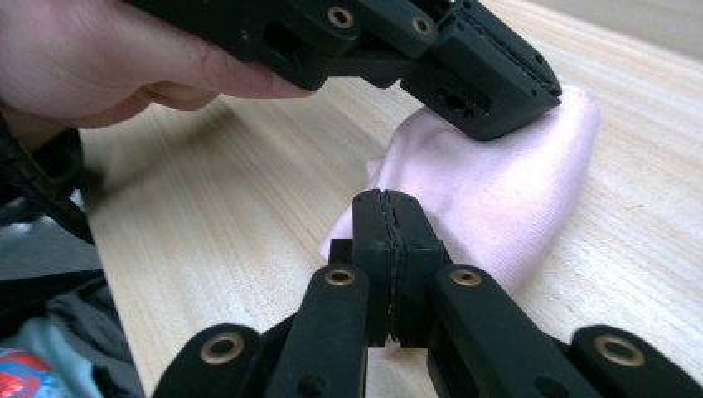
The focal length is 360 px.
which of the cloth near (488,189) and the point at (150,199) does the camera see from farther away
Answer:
point at (150,199)
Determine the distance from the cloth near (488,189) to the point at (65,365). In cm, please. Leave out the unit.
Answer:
21.9
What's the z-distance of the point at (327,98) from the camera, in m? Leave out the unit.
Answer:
0.174
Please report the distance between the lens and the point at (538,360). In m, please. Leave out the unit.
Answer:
0.049
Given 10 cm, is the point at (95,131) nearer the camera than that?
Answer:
No.
